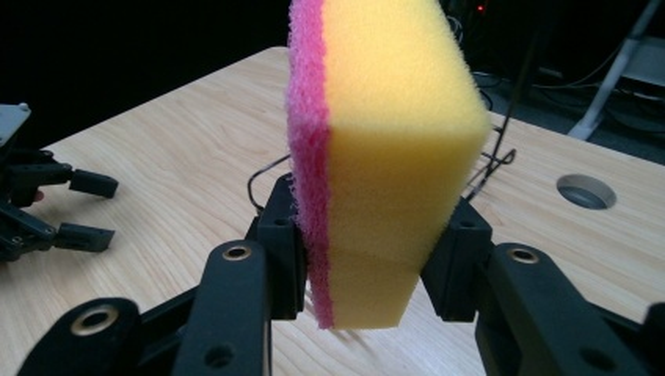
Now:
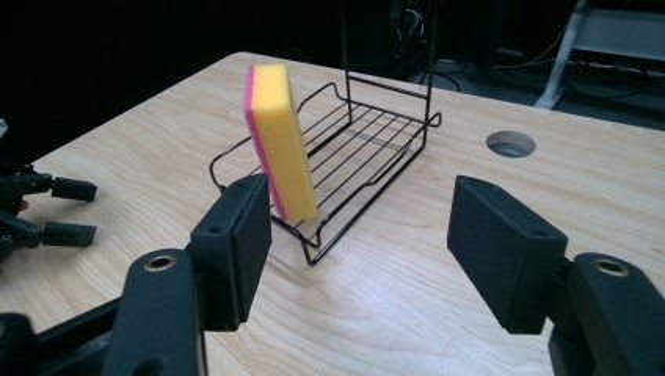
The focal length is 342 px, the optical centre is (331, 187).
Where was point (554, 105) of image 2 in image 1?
[591, 133]
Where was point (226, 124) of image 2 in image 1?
[262, 127]
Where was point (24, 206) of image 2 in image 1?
[39, 196]
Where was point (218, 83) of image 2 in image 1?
[255, 79]
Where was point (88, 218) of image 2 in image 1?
[106, 217]
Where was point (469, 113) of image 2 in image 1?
[535, 148]
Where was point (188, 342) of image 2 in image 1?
on the gripper
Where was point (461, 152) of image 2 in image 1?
[528, 194]
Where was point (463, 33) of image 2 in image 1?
[503, 47]
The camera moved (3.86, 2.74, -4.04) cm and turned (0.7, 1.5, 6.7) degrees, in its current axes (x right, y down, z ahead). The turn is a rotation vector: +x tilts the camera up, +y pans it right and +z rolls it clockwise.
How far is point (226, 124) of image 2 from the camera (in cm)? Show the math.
Match in image 1: (262, 127)
Lens distortion: small
With the camera's turn undone = (262, 127) rotated by (-0.7, -1.5, -6.7) degrees = (246, 140)
Shift in x = 246 − 226 = 20 px
Pixels from centre = 246 − 331 = -85 px
Depth = (focal length × move right − pixels from centre × move ahead) ÷ shift = (342 × 3.86 − (-85) × (-4.04)) ÷ 20 = (1320.12 − 343.4) ÷ 20 = 976.72 ÷ 20 = 48.8 cm
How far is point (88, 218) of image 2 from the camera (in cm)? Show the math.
Match in image 1: (106, 217)
Lens distortion: small
With the camera's turn undone = (106, 217) rotated by (-0.7, -1.5, -6.7) degrees = (98, 249)
Shift in y = 249 − 218 = 31 px
Pixels from centre = 249 − 187 = 62 px
Depth = (focal length × move down − pixels from centre × move ahead) ÷ shift = (342 × 2.74 − 62 × (-4.04)) ÷ 31 = (937.08 − (-250.48)) ÷ 31 = 1187.56 ÷ 31 = 38.3 cm
